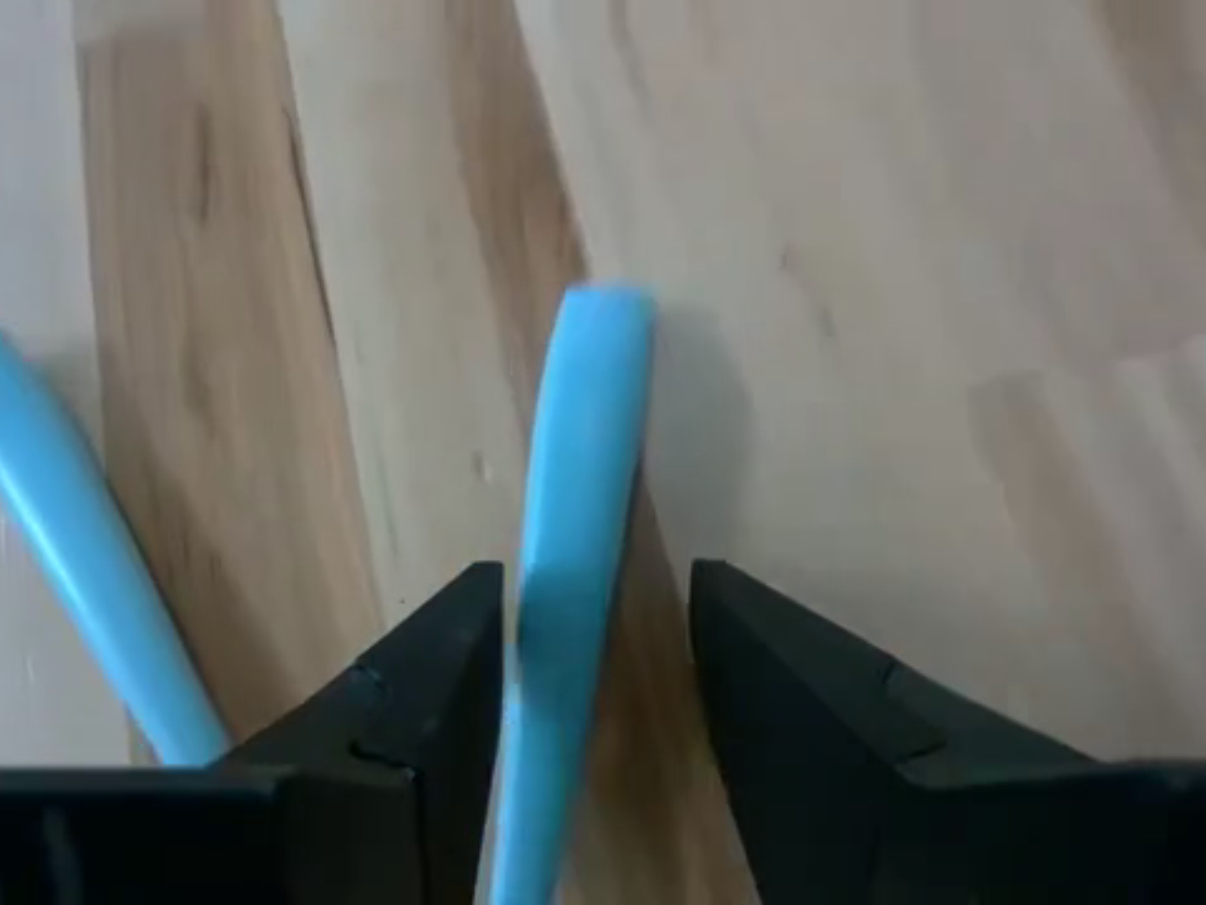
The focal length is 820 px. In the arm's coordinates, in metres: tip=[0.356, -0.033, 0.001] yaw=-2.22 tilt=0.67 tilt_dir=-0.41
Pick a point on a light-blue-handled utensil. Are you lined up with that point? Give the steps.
Light-blue-handled utensil: pixel (571, 544)
Where the gripper would land if lowered vertically: (608, 604)
Offset right in the image ≈ -0.005 m
Offset up in the image ≈ 0.008 m
Image right, in the arm's axes = (cos(yaw), sin(yaw)) = (cos(-2.22), sin(-2.22)) = (-0.605, -0.797)
Image up, in the arm's axes = (-sin(yaw), cos(yaw)) = (0.797, -0.605)
Move = offset right × image right + offset up × image up = -0.005 × (-0.605, -0.797) + 0.008 × (0.797, -0.605) = (0.009, -0.001) m
Goal = tip + move = (0.356, -0.033) + (0.009, -0.001) = (0.365, -0.034) m
Distance to move = √(0.009² + (-0.001)²) = 0.009 m
Lined up (within 0.02 m)? 0.009 < 0.02, so yes
